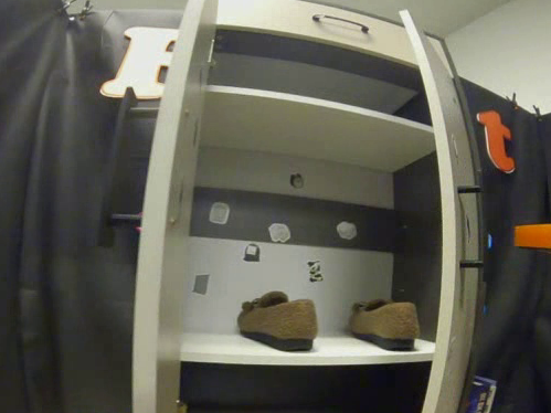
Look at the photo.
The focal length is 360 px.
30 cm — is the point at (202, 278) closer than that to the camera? No.
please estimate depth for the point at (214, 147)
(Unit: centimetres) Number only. 76
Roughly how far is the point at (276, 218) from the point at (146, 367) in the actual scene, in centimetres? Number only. 59
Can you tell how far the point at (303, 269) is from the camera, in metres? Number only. 0.74
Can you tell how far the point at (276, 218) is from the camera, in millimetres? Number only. 751
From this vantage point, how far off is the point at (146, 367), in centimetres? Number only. 18
